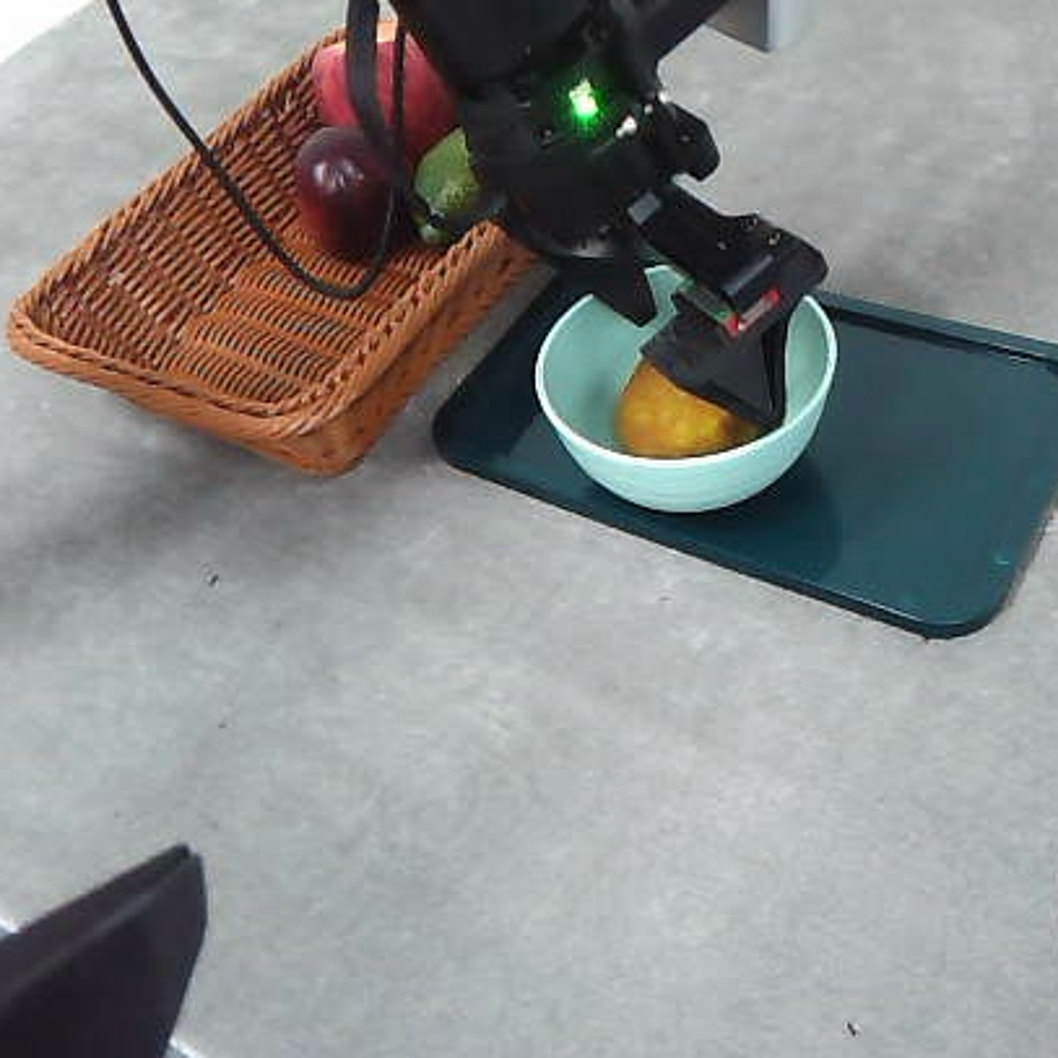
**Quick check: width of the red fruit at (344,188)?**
about 0.048 m

